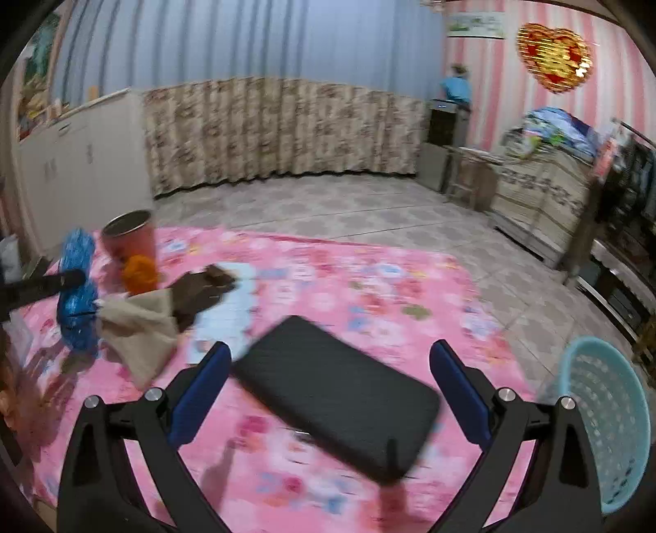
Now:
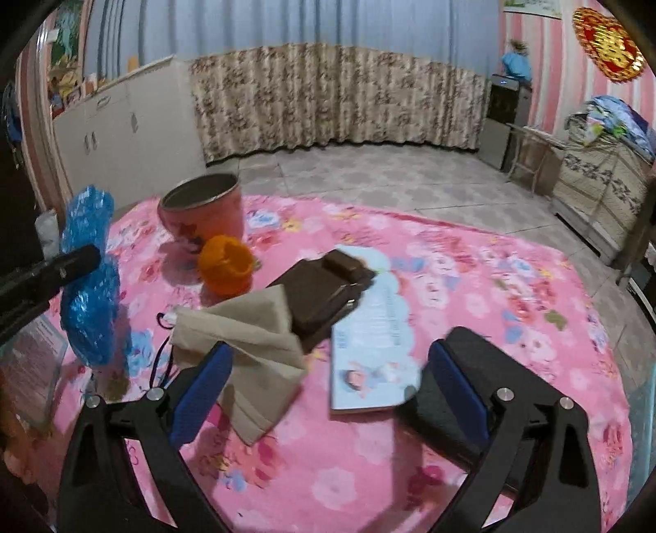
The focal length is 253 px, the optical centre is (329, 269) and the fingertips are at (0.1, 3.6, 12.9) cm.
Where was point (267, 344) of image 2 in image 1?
[156, 320]
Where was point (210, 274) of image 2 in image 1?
[129, 282]
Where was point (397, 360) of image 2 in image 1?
[235, 335]
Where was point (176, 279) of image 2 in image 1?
[112, 289]
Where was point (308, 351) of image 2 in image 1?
[183, 330]
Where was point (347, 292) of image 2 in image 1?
[208, 290]
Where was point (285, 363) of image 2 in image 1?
[166, 334]
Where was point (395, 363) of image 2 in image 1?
[234, 337]
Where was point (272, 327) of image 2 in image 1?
[160, 311]
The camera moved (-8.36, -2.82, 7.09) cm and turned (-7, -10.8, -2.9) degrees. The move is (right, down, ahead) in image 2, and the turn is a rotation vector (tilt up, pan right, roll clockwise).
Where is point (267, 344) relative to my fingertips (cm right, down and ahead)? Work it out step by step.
Same point in image 1: (156, 320)
Lens distortion: too large to triangulate
Depth ≈ 13.2 cm
Right of the camera ≈ -3.4 cm
Down from the camera ≈ 4.1 cm
From the fingertips = (right, down, depth) - fingertips = (-3.4, 4.1, 13.2) - (0.1, 3.6, 12.9) = (-3.5, 0.5, 0.3) cm
Between the fingers? maybe
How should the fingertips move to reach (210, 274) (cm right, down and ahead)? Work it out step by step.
Same point in image 1: (129, 282)
Lens distortion: noticeable, but triangulation still works here
With the camera's turn undone = (129, 282) rotated by (7, 10.8, 2.9) degrees = (197, 243)
Shift in y = 243 - 274 = -31 px
Pixels from centre = 243 - 269 = -26 px
Depth = (focal length * move down - pixels from centre * move ahead) / shift = (253 * (-2.82) - (-26) * 7.09) / (-31) = (-713.46 - (-184.34)) / (-31) = -529.12 / (-31) = 17.1 cm
Right of the camera ≈ -8.6 cm
Down from the camera ≈ 0.4 cm
From the fingertips = (right, down, depth) - fingertips = (-8.6, 0.4, 17.1) - (0.1, 3.6, 12.9) = (-8.7, -3.2, 4.2) cm
Between the fingers? no
